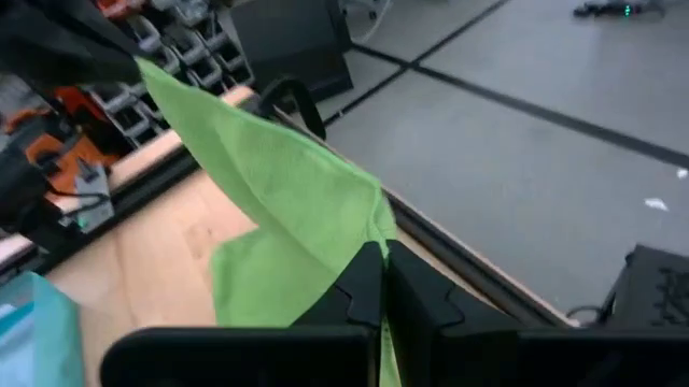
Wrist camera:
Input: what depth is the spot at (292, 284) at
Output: 37.5 cm
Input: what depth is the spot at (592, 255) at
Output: 111.6 cm
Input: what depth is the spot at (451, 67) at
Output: 206.0 cm
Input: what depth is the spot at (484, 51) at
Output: 206.3 cm
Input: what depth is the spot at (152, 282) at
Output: 43.8 cm
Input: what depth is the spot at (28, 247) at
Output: 53.0 cm
